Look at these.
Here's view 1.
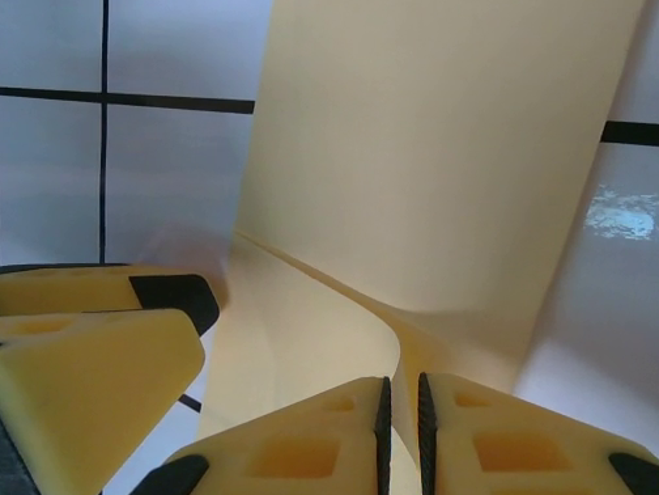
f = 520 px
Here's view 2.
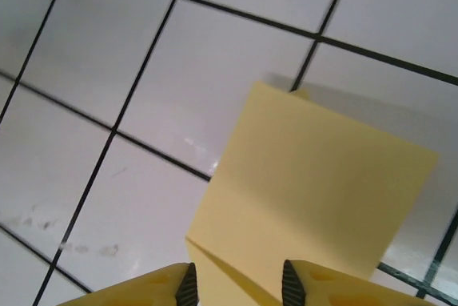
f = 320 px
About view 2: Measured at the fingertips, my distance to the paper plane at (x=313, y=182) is 8 centimeters.
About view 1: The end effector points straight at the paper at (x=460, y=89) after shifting 1 centimeter right and 5 centimeters up.
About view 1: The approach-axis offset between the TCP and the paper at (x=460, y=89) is 4 centimeters.
